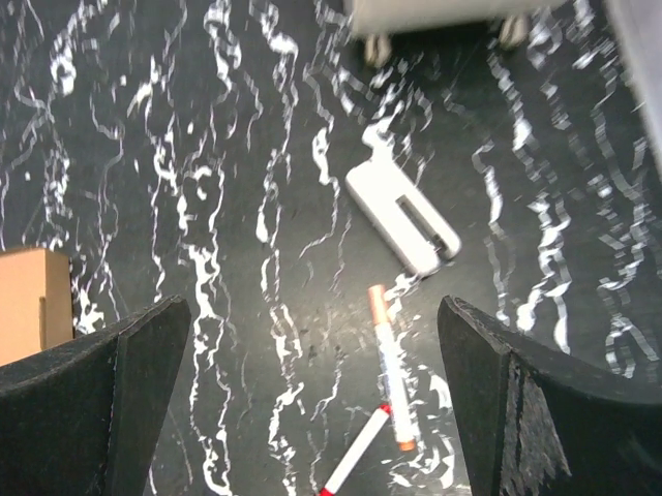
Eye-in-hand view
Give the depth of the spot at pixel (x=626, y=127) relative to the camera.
15.5 inches
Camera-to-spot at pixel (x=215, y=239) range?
15.1 inches
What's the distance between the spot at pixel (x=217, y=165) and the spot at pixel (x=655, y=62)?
16.3 inches
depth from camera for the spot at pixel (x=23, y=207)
15.9 inches
